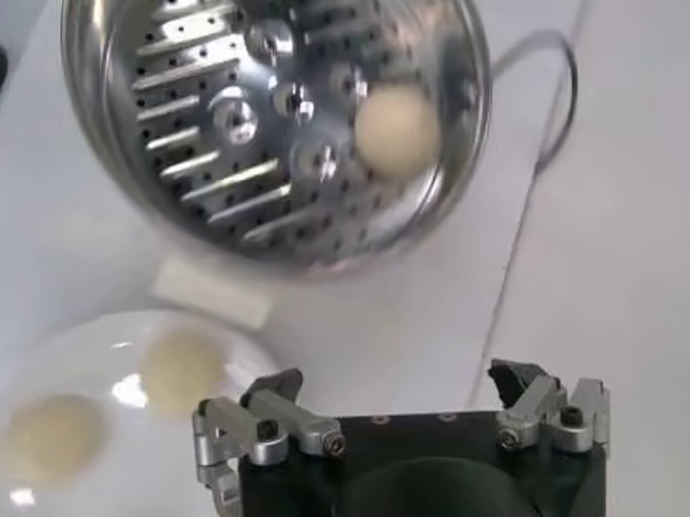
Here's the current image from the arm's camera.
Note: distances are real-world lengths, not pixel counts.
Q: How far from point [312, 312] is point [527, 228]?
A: about 0.318 meters
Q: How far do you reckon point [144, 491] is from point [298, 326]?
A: about 0.234 meters
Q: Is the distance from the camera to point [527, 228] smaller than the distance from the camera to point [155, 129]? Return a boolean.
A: false
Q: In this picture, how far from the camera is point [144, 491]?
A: about 0.493 meters
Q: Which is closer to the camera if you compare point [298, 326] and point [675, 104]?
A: point [298, 326]
